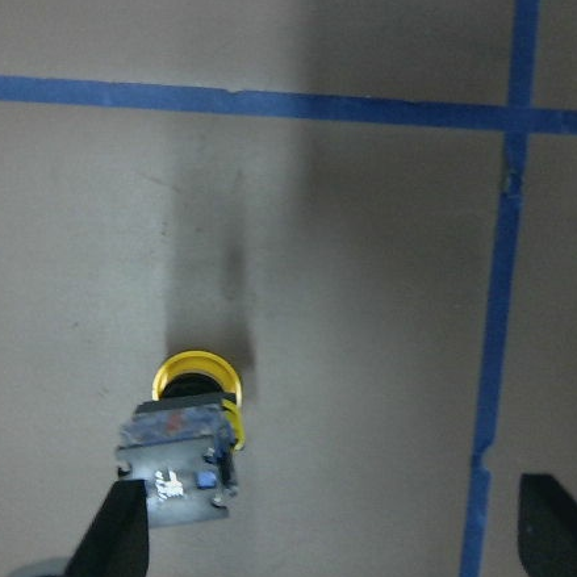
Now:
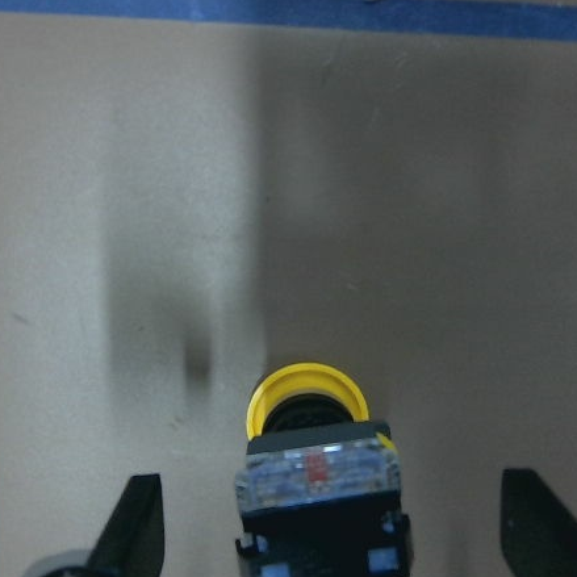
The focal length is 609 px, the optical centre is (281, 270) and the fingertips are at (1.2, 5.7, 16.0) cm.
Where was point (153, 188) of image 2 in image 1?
[81, 225]
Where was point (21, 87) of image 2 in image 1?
out of view
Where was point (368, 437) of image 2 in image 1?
[214, 402]
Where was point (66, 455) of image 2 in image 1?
[24, 414]
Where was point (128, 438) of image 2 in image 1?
[68, 403]
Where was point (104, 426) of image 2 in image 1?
[51, 394]
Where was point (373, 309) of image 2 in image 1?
[243, 313]
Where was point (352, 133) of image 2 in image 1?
[222, 185]
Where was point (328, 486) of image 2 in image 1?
[174, 433]
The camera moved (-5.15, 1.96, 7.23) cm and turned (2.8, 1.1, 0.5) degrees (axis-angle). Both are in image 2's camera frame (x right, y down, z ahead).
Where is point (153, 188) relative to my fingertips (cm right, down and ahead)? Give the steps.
In image 1: (81, 225)
Lens distortion: small
Corrected for the turn = (81, 225) rotated by (-2.8, -1.1, -0.5) degrees = (68, 256)
Shift in x = 68 - 153 = -85 px
Pixels from centre = 68 - 281 = -213 px
Depth = (focal length × move right - pixels from centre × move ahead) / shift = (609 × (-5.15) - (-213) × 7.23) / (-85) = (-3136.35 - (-1539.99)) / (-85) = -1596.36 / (-85) = 18.8 cm
Right of the camera = (x - centre x) × depth / focal length = (153 - 281) × 18.8 / 609 = -4.0 cm
Down from the camera = (y - centre y) × depth / focal length = (188 - 270) × 18.8 / 609 = -2.5 cm
Offset = (right, down, depth) - fingertips = (-4.0, -2.5, 18.8) - (1.2, 5.7, 16.0) = (-5.2, -8.2, 2.8) cm
Would the fingertips close on that exact spot? no
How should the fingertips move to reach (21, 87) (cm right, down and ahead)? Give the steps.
In image 1: out of view, so can't triangulate
Estimated depth ≈ 18.3 cm
Right of the camera = (x - centre x) × depth / focal length = (21 - 281) × 18.3 / 609 = -7.8 cm
Down from the camera = (y - centre y) × depth / focal length = (87 - 270) × 18.3 / 609 = -5.5 cm
Offset = (right, down, depth) - fingertips = (-7.8, -5.5, 18.3) - (1.2, 5.7, 16.0) = (-9.0, -11.2, 2.3) cm
Would the fingertips close on that exact spot? no
